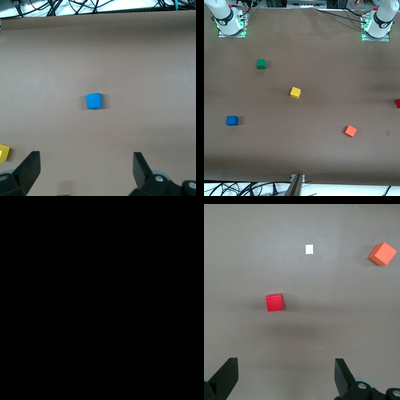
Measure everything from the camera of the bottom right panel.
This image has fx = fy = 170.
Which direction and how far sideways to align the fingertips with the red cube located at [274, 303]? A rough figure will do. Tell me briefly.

6 centimeters left or so.

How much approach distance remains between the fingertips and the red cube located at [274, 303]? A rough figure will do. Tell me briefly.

Approximately 36 centimeters.

